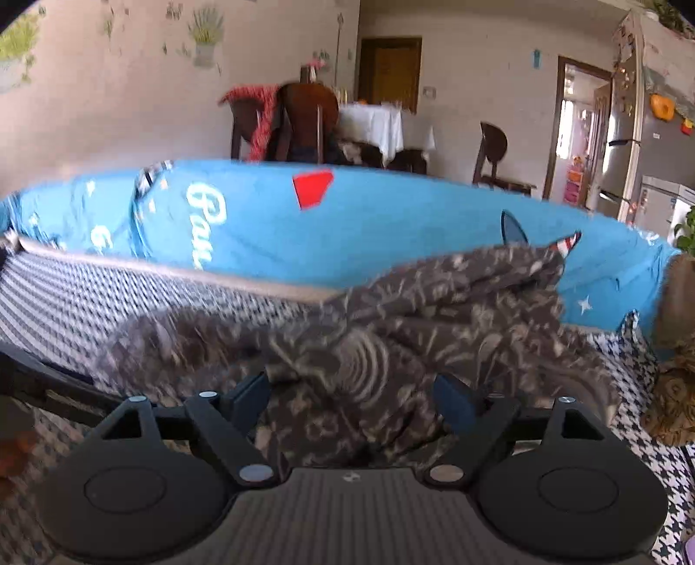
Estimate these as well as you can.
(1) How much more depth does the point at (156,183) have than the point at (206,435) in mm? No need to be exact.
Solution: roughly 396 mm
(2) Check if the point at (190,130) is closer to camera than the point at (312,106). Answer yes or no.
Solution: no
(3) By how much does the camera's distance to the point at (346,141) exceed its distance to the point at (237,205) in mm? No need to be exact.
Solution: roughly 1097 mm
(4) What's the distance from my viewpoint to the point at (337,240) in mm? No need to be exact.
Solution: roughly 424 mm
